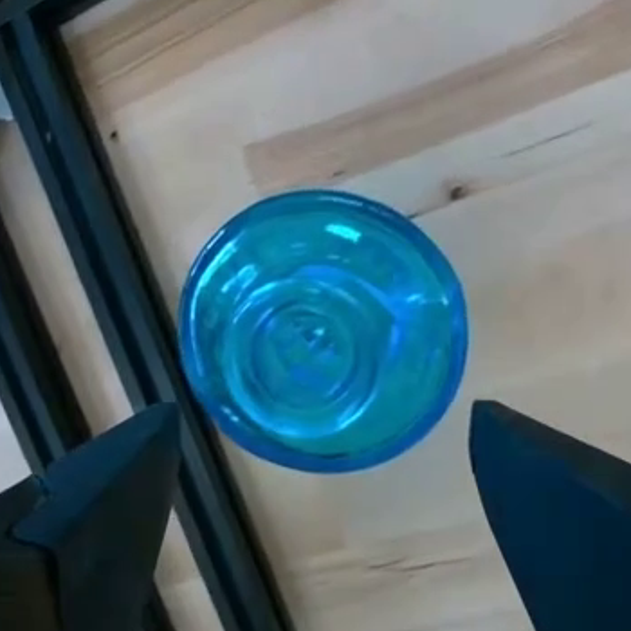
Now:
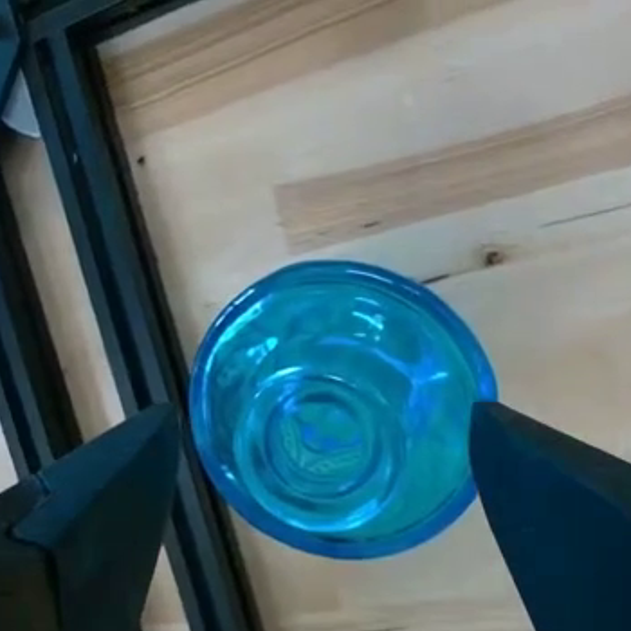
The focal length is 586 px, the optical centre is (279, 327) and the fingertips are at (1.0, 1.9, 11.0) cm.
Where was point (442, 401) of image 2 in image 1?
[419, 321]
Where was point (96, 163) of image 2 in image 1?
[70, 141]
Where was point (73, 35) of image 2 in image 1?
[36, 16]
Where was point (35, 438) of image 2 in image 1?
[39, 419]
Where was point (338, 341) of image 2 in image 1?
[313, 265]
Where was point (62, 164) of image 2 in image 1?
[37, 144]
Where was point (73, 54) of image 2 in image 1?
[37, 35]
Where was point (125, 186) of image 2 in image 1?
[101, 162]
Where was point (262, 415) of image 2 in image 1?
[247, 335]
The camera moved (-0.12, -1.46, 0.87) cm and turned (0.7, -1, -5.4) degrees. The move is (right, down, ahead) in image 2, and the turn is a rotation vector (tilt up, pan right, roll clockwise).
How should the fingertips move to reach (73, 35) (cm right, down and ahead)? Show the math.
Match in image 1: (36, 16)
Lens distortion: small
Without the rotation = (36, 16) rotated by (-0.7, 1, 5.4) degrees = (79, 6)
Shift in y = 6 - 35 = -29 px
Pixels from centre = 6 - 327 = -321 px
Depth = (focal length * move down - pixels from centre * move ahead) / shift = (586 * (-1.46) - (-321) * 0.87) / (-29) = (-855.56 - (-279.27)) / (-29) = -576.29 / (-29) = 19.9 cm
Right of the camera = (x - centre x) * depth / focal length = (73 - 279) * 19.9 / 586 = -7.0 cm
Down from the camera = (y - centre y) * depth / focal length = (35 - 327) * 19.9 / 586 = -9.9 cm
Offset = (right, down, depth) - fingertips = (-7.0, -9.9, 19.9) - (1.0, 1.9, 11.0) = (-8.0, -11.8, 8.9) cm
If I closed now, would that point be between the fingertips? no
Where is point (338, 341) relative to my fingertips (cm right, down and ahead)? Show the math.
Match in image 1: (313, 265)
Lens distortion: small
Without the rotation = (313, 265) rotated by (-0.7, 1, 5.4) degrees = (329, 276)
Shift in y = 276 - 341 = -65 px
Pixels from centre = 276 - 327 = -51 px
Depth = (focal length * move down - pixels from centre * move ahead) / shift = (586 * (-1.46) - (-51) * 0.87) / (-65) = (-855.56 - (-44.37)) / (-65) = -811.19 / (-65) = 12.5 cm
Right of the camera = (x - centre x) * depth / focal length = (338 - 279) * 12.5 / 586 = 1.3 cm
Down from the camera = (y - centre y) * depth / focal length = (341 - 327) * 12.5 / 586 = 0.3 cm
Offset = (right, down, depth) - fingertips = (1.3, 0.3, 12.5) - (1.0, 1.9, 11.0) = (0.3, -1.6, 1.5) cm
If I closed now, would that point be between the fingertips? no
